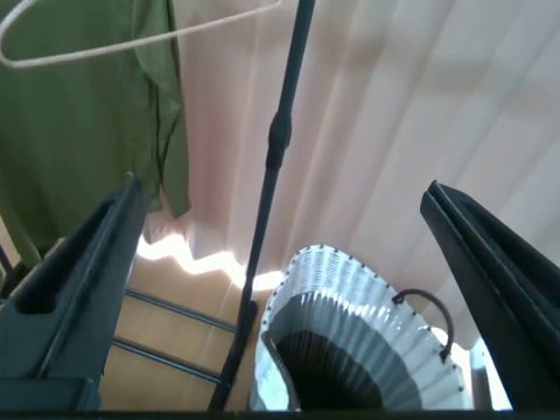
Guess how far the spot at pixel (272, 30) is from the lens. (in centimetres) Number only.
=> 80.3
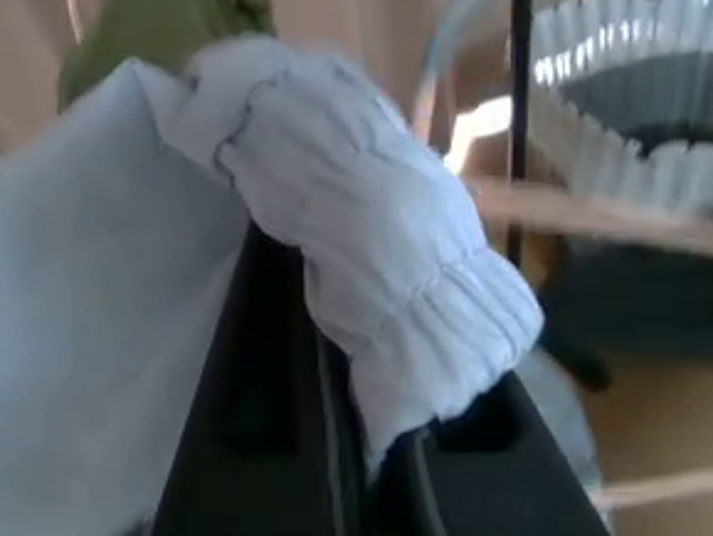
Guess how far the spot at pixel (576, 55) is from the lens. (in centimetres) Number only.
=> 121.9
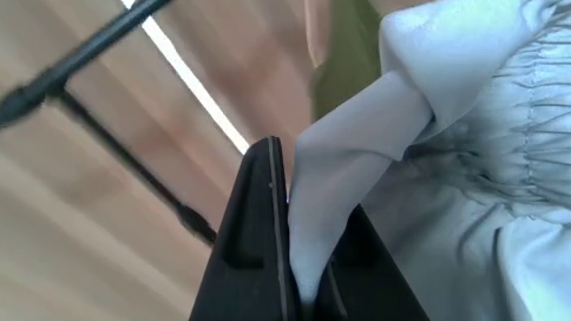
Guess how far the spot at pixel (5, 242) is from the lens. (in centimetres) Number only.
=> 82.1
